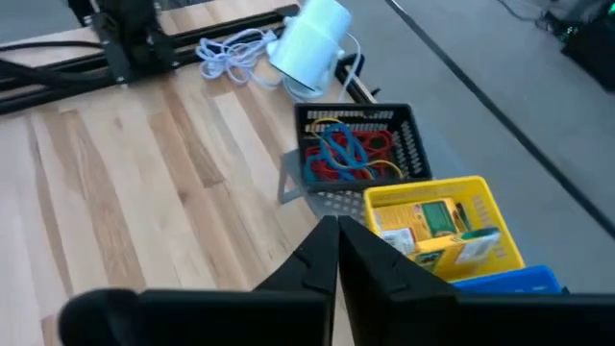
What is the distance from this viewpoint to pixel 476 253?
33.5 centimetres

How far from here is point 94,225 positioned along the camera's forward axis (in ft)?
1.599

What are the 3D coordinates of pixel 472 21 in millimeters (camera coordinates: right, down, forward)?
(1284, -1196, 2414)

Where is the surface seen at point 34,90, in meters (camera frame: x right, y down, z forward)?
(-0.507, -0.155, 0.570)

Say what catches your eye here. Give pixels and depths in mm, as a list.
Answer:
- black basket (357,117): 419 mm
- yellow basket (480,196): 365 mm
- crayon boxes (429,220): 370 mm
- blue basket (508,282): 310 mm

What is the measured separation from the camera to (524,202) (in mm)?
1633

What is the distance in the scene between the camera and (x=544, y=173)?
174.5 centimetres

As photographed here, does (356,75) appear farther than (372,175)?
Yes

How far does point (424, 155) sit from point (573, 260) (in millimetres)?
1673

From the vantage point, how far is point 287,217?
536mm

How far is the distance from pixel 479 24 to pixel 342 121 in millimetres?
2614

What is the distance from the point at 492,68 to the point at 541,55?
500 mm

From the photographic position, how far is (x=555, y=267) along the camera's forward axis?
4.840 feet

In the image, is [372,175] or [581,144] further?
[581,144]

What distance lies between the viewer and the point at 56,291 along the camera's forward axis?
1.440 feet

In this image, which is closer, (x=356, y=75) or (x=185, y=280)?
(x=185, y=280)

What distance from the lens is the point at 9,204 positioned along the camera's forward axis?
485mm

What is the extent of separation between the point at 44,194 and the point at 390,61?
2.016 meters
